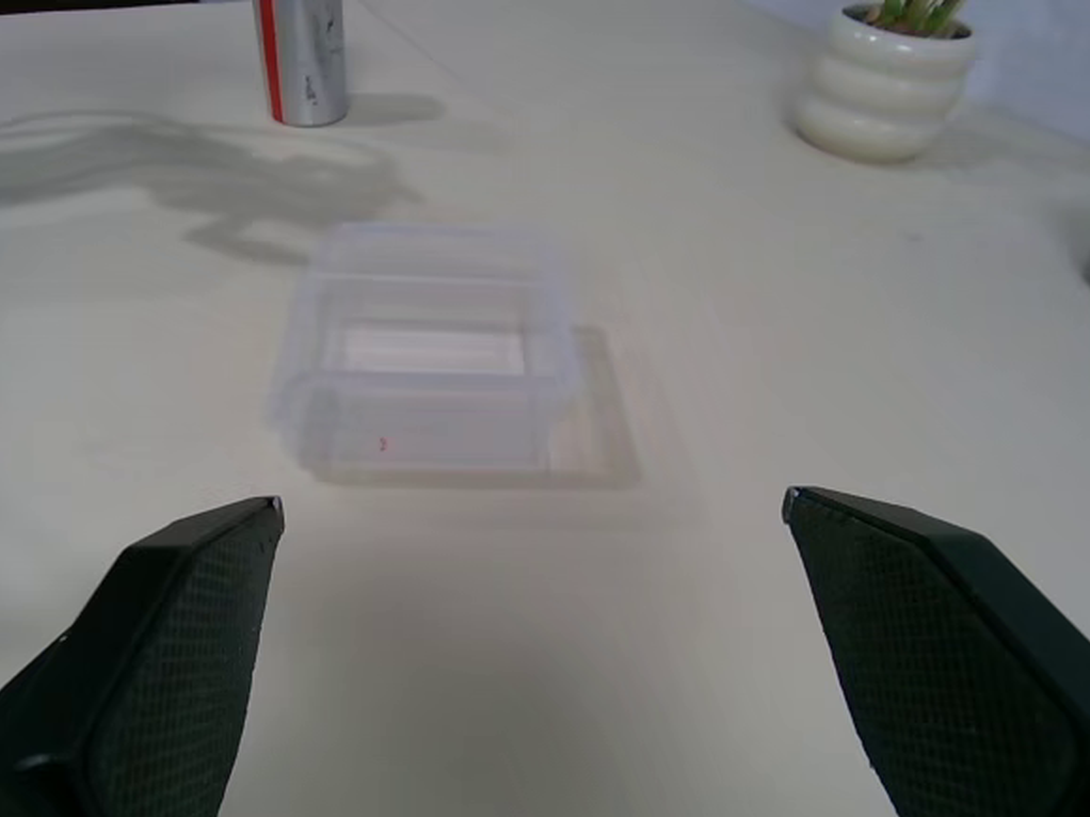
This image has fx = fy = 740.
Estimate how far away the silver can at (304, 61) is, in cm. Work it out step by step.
Actual span ≈ 5.0 cm
Edge pixels: (262, 64), (343, 59)
Apparent span = √((343 − 262)² + (64 − 59)²) = 81 px
Depth = focal length × actual span ÷ apparent span = 740 × 5.0 ÷ 81 = 45.7 cm
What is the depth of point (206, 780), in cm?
7.4
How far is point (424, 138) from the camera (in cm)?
47.5
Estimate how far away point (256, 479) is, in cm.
25.4
